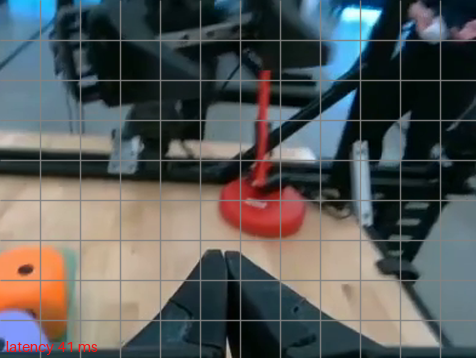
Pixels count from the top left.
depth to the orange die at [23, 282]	399mm
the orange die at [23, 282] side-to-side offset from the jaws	177mm left
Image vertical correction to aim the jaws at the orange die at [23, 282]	down
